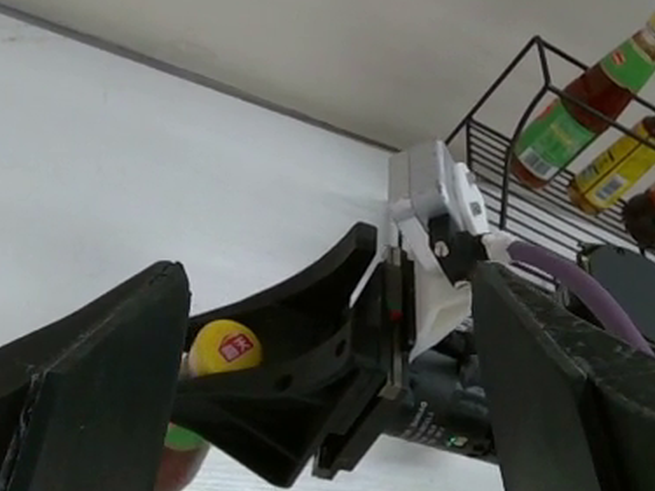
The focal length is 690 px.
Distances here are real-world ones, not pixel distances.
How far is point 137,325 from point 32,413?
3.7cm

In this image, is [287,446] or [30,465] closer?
[30,465]

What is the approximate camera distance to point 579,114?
1.859 feet

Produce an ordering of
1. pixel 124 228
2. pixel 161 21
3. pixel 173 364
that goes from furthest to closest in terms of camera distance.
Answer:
pixel 161 21, pixel 124 228, pixel 173 364

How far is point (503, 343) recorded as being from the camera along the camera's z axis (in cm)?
12.3

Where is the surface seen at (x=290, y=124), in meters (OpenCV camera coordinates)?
(-0.040, -0.132, 0.743)

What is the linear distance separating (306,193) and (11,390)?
0.614 metres

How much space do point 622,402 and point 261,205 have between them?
0.585 meters

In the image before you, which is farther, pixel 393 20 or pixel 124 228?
pixel 393 20

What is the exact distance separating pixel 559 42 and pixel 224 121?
378 millimetres

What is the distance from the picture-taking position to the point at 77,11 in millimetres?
670

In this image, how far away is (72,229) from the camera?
0.536 m

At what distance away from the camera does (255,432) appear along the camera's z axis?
311 millimetres

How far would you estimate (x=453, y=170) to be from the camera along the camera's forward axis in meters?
0.263

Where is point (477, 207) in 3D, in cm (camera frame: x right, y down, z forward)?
(5.7, -1.5, 25.5)

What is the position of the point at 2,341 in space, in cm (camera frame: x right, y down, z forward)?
(-21.4, 6.3, 46.2)

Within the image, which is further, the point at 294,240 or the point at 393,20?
the point at 393,20

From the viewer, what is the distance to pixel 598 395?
0.079m

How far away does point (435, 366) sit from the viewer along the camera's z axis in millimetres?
295

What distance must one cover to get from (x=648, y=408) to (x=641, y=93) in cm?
83.1

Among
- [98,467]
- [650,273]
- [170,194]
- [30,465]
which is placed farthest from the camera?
[170,194]

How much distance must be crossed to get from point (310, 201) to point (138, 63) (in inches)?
8.77

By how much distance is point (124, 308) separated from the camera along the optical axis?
4.41 inches
